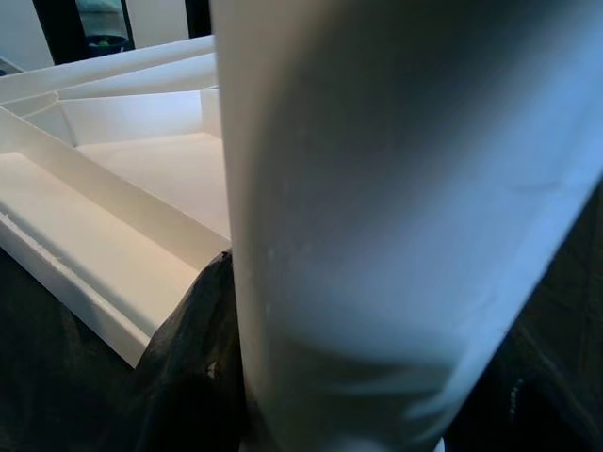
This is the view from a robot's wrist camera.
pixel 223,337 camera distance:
6.1 cm
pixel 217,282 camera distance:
6.9 cm
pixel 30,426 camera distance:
12.7 cm
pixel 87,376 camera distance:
13.7 cm
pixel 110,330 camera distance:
13.9 cm
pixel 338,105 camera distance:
4.7 cm
